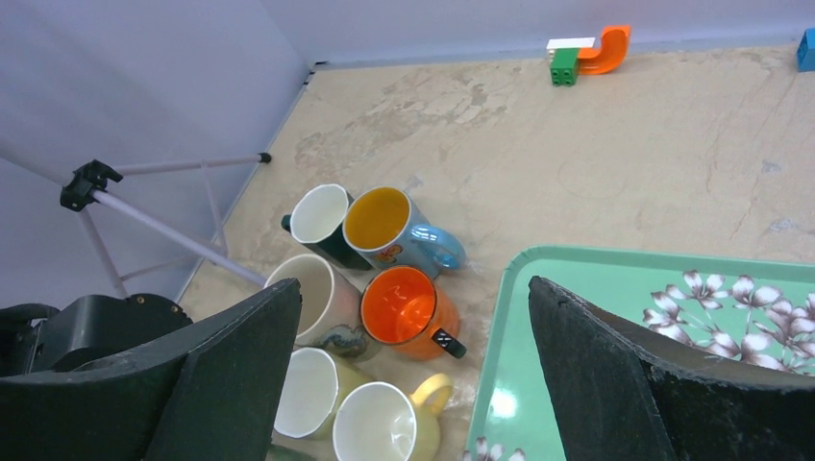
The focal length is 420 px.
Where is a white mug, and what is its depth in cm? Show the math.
Location: (324, 378)
Endpoints: (297, 437), (337, 357)
Apparent size = √((337 - 297)² + (437 - 357)²) = 89 px
Actual size ≈ 7.9 cm
Depth = focal length · actual size / apparent size = 420 · 7.9 / 89 = 37.3 cm
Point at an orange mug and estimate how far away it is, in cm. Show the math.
Location: (408, 309)
Endpoints: (366, 289), (457, 335)
Apparent size = √((457 - 366)² + (335 - 289)²) = 102 px
Actual size ≈ 11.1 cm
Depth = focal length · actual size / apparent size = 420 · 11.1 / 102 = 45.7 cm
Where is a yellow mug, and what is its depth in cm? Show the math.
Location: (385, 423)
Endpoints: (335, 417), (436, 417)
Apparent size = 436 - 335 = 101 px
Actual size ≈ 9.3 cm
Depth = focal length · actual size / apparent size = 420 · 9.3 / 101 = 38.7 cm
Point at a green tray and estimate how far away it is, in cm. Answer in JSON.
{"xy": [624, 280], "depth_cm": 43.3}
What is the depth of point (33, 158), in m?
0.558
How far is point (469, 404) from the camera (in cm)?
43.9
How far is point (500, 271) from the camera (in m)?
0.496
